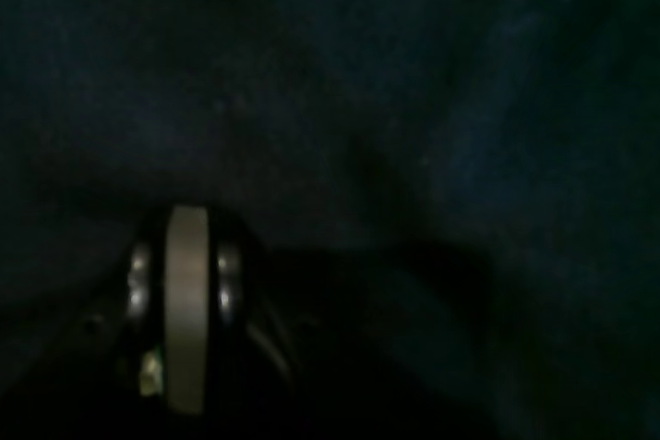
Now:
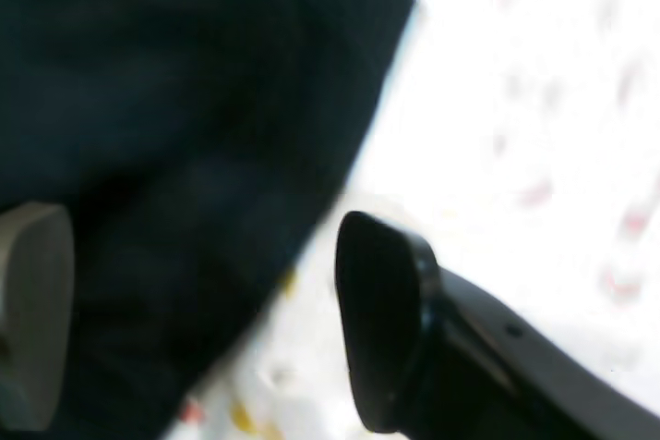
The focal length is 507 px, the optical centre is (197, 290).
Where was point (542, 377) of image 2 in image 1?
on the gripper
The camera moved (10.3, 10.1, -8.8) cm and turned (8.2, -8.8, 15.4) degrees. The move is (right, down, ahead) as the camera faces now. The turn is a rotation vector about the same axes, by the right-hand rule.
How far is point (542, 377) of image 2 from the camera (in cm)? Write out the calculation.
In image 1: it moves with the camera, so can't triangulate
Depth ≈ 6.3 cm
